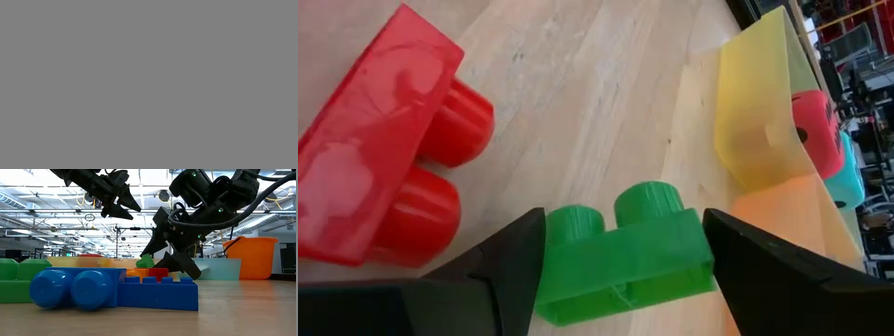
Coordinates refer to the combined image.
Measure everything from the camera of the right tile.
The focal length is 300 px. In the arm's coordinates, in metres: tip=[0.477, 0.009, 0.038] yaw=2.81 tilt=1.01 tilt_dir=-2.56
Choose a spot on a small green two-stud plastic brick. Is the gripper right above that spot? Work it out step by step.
Small green two-stud plastic brick: at (624, 252)
Going straight down, the gripper lands at: (627, 221)
Gap right in the image ≈ -0.012 m
Gap up in the image ≈ -0.012 m
Image right, in the arm's axes = (cos(yaw), sin(yaw)) = (cos(2.81), sin(2.81)) = (-0.946, 0.326)
Image up, in the arm's axes = (-sin(yaw), cos(yaw)) = (-0.326, -0.946)
Move = gap right × image right + gap up × image up = -0.012 × (-0.946, 0.326) + (-0.012) × (-0.326, -0.946) = (0.015, 0.007) m
Goal = tip + move = (0.477, 0.009) + (0.015, 0.007) = (0.492, 0.016) m
Length of the move = √(0.015² + 0.007²) = 0.017 m
Lined up (within 0.02 m)? 0.017 < 0.02, so yes
